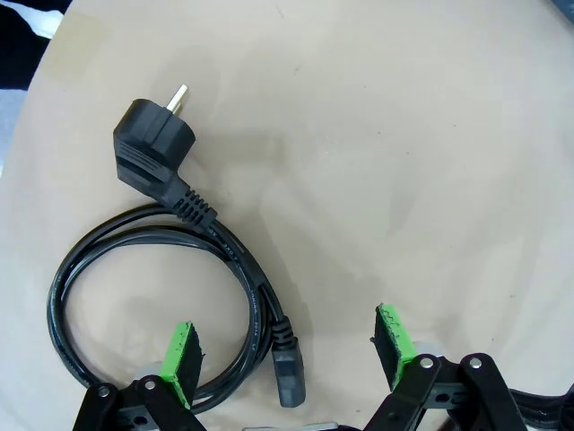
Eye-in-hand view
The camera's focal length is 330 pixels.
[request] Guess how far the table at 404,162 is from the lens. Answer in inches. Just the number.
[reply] 6.8
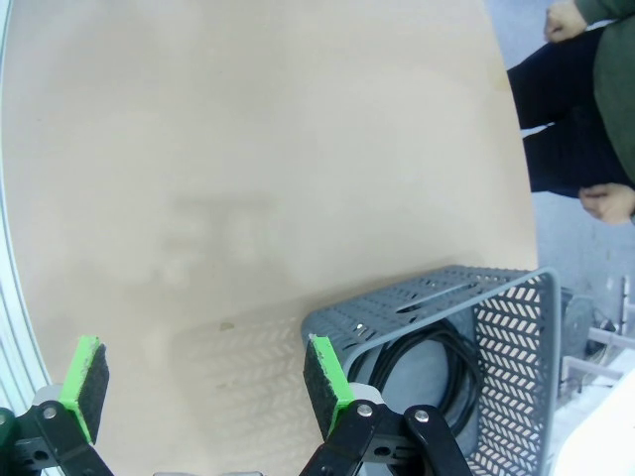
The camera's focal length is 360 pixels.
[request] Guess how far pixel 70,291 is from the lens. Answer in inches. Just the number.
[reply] 10.6
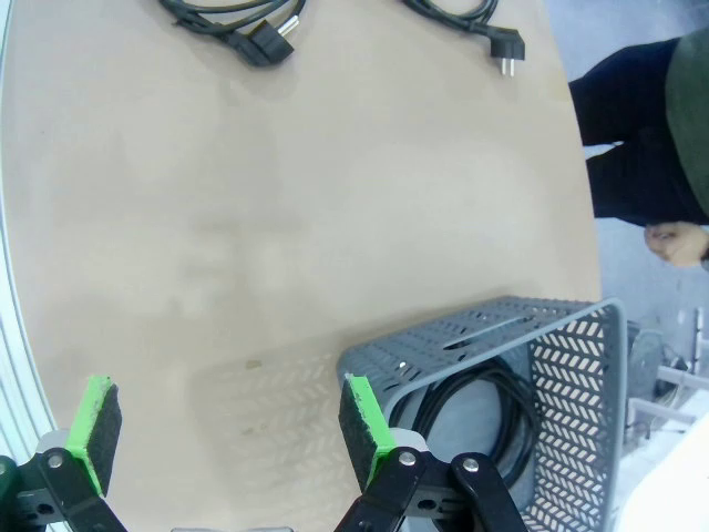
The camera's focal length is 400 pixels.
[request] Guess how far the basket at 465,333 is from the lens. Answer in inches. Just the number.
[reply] 11.4
